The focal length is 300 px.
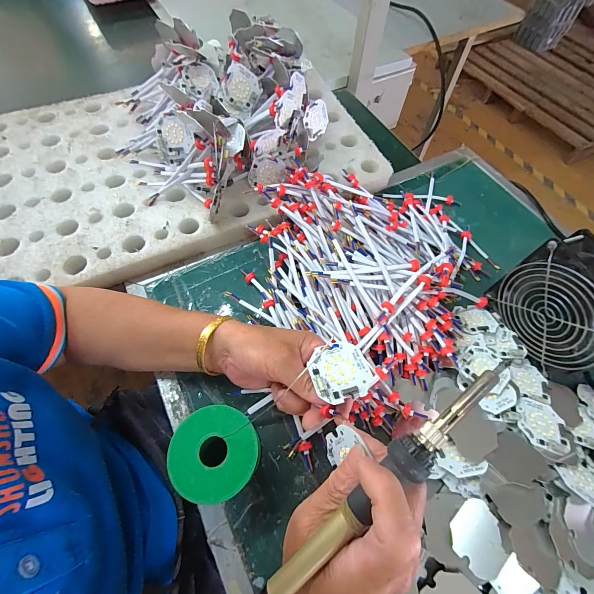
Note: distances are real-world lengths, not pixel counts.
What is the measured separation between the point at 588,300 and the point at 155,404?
1.842 feet

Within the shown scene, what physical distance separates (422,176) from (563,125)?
1924 mm

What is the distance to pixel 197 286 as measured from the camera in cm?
38.0

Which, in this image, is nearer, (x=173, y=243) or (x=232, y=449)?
(x=232, y=449)

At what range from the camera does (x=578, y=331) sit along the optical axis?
0.283 meters

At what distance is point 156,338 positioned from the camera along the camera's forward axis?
0.927ft

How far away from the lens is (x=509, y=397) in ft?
0.975

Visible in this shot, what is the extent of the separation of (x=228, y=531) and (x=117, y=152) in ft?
1.669

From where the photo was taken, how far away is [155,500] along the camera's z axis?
360mm

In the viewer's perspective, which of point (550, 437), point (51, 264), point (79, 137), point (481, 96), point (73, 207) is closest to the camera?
point (550, 437)

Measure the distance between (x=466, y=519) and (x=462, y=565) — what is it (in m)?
0.032

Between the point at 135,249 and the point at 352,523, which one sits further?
the point at 135,249

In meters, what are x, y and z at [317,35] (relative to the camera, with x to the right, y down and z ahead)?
(0.047, -0.603, 0.683)

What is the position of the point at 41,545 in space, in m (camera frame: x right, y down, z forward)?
(-0.165, 0.160, 0.191)

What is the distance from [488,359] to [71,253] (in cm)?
49.8

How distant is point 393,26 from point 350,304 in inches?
34.47

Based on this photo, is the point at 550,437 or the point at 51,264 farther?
the point at 51,264

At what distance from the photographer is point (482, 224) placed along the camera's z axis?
449 mm

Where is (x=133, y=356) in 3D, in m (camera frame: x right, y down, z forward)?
(-0.161, 0.059, 0.292)

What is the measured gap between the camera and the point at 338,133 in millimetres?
479

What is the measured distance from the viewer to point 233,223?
39.5 centimetres

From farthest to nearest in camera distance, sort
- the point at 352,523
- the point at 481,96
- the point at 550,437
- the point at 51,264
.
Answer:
1. the point at 481,96
2. the point at 51,264
3. the point at 550,437
4. the point at 352,523

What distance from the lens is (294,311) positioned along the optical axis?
34.7 centimetres
